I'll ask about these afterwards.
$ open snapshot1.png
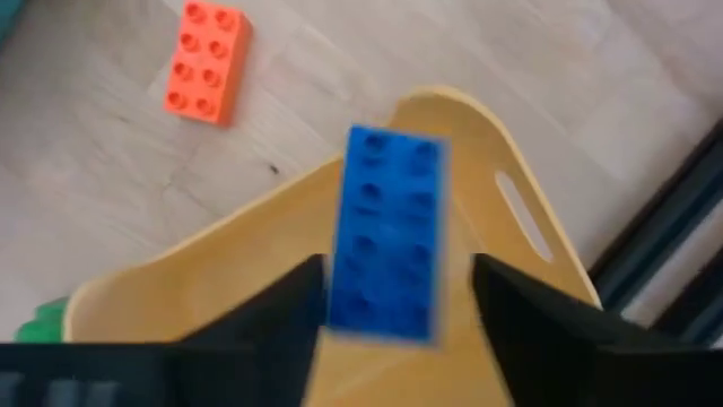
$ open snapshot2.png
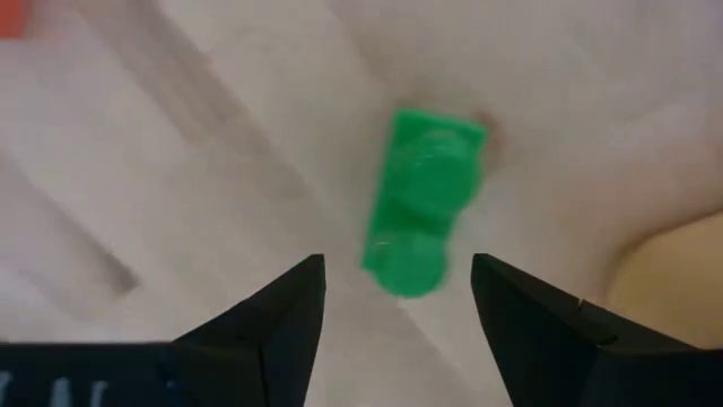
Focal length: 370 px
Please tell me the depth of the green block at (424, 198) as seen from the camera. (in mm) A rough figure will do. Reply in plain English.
It's roughly 117 mm from the lens.

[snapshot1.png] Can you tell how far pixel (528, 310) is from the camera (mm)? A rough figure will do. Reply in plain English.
Its depth is about 76 mm.

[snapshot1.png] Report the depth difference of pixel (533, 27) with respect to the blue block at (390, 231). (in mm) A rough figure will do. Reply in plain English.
It's 117 mm farther away.

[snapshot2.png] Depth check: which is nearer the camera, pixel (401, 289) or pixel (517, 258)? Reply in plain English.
I'd say pixel (401, 289).

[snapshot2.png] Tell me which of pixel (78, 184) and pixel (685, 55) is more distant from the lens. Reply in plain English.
I'd go with pixel (78, 184).

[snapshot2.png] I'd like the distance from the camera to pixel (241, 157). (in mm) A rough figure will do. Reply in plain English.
I'd estimate 154 mm.

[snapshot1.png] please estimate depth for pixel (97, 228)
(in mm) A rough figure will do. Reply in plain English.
228 mm, roughly.

